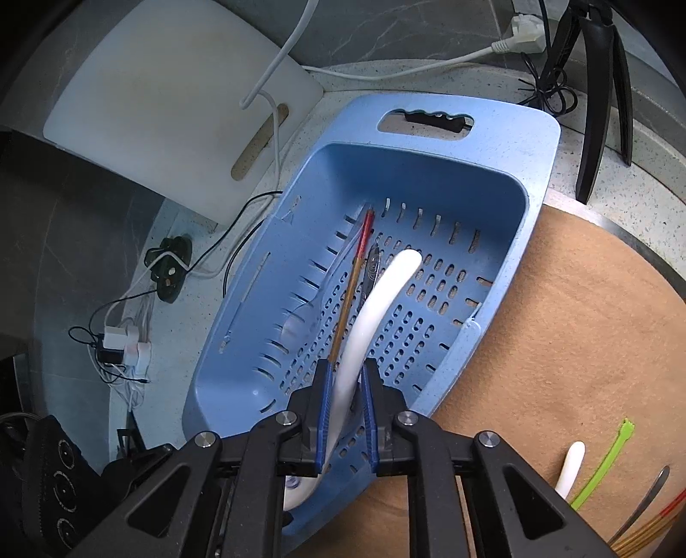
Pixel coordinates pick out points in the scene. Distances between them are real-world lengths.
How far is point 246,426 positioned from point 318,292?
14.6 centimetres

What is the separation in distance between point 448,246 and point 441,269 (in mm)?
20

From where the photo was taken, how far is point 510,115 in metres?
0.108

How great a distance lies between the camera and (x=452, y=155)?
127mm

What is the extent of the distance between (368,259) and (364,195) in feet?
0.204

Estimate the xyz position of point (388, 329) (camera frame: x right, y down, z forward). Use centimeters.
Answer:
(3.5, 2.4, 20.6)

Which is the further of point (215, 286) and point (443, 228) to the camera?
point (215, 286)

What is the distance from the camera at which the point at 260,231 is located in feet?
0.675

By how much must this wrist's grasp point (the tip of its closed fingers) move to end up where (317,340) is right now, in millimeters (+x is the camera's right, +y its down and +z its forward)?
(-26, 1, 111)

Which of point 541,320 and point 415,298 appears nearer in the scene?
point 541,320

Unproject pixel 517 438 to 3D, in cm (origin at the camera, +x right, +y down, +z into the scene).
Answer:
(10.3, 8.4, 11.7)

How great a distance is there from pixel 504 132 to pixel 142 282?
705 mm

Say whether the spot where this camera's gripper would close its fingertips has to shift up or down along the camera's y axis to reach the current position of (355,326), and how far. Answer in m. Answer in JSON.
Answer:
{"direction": "up", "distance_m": 0.024}

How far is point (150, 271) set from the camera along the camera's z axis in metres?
0.496

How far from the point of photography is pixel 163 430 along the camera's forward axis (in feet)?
1.287

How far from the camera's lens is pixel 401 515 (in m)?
0.137

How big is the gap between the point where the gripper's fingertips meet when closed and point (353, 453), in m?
0.111

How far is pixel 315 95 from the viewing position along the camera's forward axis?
1.093 feet

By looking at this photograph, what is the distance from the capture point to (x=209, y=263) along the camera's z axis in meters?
0.381

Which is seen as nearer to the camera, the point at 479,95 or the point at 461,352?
the point at 461,352

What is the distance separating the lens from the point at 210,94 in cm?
24.1

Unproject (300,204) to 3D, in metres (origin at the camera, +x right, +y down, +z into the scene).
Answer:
(-0.037, -0.080, 0.214)

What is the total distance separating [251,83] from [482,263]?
37.6 centimetres

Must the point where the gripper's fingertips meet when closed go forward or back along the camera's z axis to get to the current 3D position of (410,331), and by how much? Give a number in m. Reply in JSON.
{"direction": "forward", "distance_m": 0.064}

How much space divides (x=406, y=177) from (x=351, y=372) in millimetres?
141

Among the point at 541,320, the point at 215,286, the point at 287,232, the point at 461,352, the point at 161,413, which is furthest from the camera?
the point at 161,413

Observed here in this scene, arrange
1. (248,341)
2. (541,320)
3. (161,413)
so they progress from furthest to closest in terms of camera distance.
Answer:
(161,413), (248,341), (541,320)
